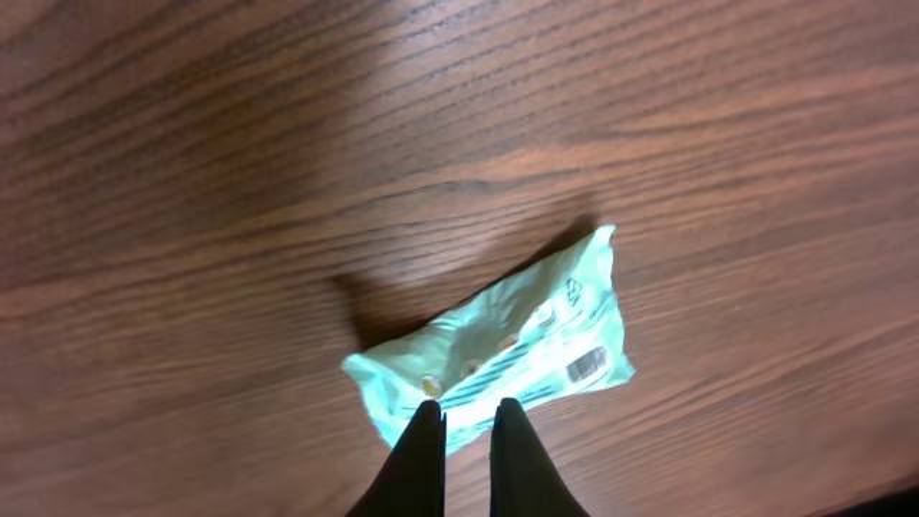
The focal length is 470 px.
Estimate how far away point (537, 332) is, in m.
0.193
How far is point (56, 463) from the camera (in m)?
0.224
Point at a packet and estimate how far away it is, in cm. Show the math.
Location: (503, 338)
Edge pixels: (477, 295), (536, 405)
Apparent size = √((536 - 477)² + (405 - 295)²) = 125 px
Physical size ≈ 5.6 cm
Depth = focal length · physical size / apparent size = 470 · 5.6 / 125 = 21.1 cm
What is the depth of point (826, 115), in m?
0.207
